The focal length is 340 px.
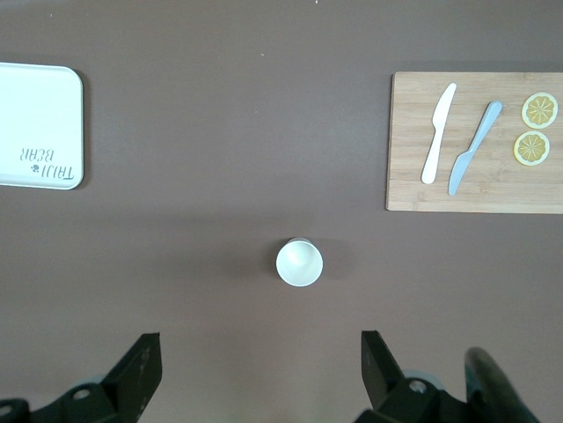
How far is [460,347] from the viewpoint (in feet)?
2.130

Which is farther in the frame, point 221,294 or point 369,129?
point 221,294

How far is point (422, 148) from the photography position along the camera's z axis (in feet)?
1.950

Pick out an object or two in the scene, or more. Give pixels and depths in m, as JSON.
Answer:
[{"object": "cream tray", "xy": [40, 122], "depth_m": 0.622}]

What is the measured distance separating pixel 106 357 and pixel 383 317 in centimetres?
55.7

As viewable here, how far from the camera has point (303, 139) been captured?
0.613m

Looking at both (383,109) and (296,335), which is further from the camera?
(296,335)

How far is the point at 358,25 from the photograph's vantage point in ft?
1.917

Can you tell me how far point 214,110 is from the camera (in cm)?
61.2

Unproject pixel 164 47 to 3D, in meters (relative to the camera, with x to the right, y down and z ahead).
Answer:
(-0.211, -0.295, 0.602)

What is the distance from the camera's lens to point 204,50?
0.600 meters

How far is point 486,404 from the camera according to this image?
0.098 m

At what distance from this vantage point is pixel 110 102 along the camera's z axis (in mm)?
618

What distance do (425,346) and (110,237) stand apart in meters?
0.641

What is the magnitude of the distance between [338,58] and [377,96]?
0.096 meters

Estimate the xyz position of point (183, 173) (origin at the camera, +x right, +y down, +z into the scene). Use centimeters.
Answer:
(-18.5, -7.3, 62.9)

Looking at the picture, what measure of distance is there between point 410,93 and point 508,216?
0.936ft
